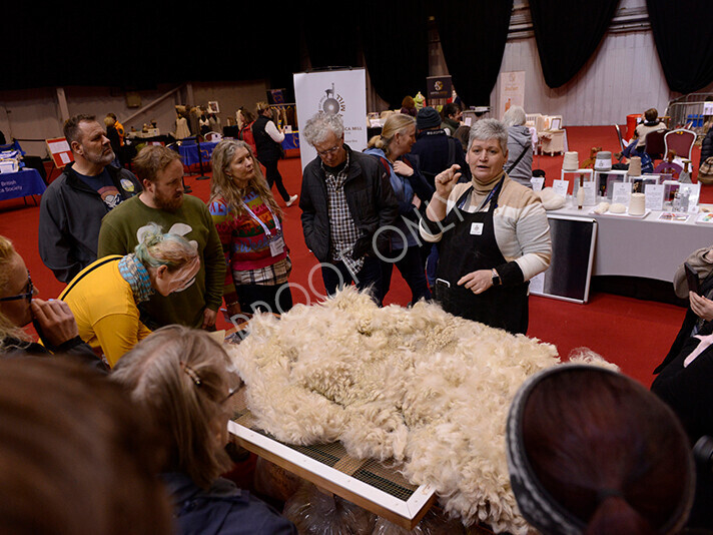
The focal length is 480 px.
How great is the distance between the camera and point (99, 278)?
1.77m

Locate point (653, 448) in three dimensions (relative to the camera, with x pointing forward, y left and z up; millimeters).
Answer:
(519, -320, -195)

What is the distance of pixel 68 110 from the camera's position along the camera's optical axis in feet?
48.2

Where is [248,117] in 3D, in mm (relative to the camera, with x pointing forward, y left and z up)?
(10137, 2283, 3173)

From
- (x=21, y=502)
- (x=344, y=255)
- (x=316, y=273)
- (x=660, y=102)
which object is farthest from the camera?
(x=660, y=102)

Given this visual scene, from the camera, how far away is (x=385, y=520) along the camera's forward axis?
1.53 meters

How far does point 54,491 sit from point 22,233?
843 centimetres

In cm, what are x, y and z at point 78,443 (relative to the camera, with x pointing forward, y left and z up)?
(40, 23, -15)

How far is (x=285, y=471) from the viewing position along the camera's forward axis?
72.0 inches

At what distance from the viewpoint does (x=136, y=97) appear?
15.9 meters

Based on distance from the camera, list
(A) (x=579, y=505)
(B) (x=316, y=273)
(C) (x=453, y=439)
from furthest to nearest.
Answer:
(B) (x=316, y=273) → (C) (x=453, y=439) → (A) (x=579, y=505)

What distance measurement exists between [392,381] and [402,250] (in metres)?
2.03

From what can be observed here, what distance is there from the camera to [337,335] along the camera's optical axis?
167 centimetres

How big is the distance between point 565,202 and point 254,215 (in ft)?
9.65

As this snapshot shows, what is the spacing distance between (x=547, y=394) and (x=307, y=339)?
119 centimetres

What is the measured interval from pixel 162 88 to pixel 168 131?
146cm

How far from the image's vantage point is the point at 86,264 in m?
2.69

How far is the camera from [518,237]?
228cm

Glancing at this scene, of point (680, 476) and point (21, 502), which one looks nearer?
point (21, 502)

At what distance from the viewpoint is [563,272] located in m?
4.28

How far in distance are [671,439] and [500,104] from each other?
17.1 metres

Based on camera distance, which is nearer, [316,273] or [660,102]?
[316,273]

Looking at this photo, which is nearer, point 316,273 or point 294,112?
point 316,273
